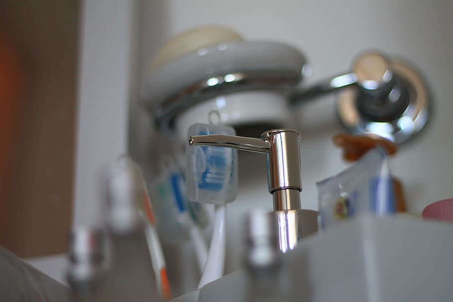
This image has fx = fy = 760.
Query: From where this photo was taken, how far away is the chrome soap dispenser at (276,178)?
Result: 36.8 cm.
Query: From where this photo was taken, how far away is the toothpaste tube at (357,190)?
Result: 40.6 cm.
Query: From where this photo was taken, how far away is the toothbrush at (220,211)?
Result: 41.8 cm.
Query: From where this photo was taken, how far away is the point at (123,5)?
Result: 57.2 cm.
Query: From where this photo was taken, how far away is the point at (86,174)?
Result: 52.7 cm.
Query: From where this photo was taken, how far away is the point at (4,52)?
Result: 54.0 cm.
